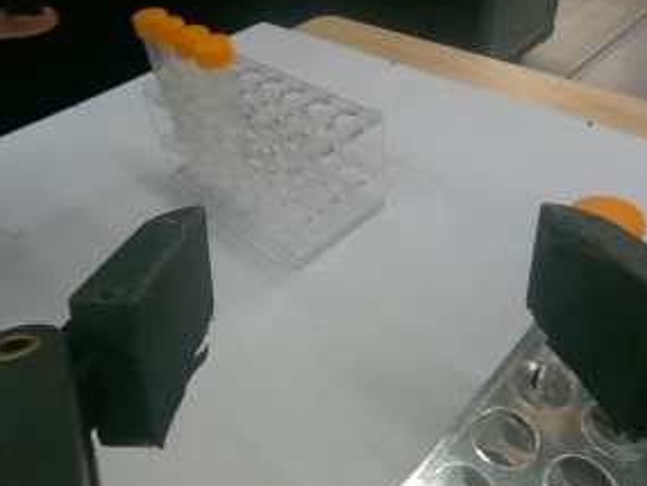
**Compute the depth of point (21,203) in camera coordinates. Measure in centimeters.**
About 38.2 cm

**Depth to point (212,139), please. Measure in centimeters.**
About 30.8 cm

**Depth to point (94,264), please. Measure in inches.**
About 12.9 in

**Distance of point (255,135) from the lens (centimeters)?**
About 29.6 cm

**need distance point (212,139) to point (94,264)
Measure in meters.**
About 0.115 m

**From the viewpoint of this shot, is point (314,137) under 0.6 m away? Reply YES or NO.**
YES

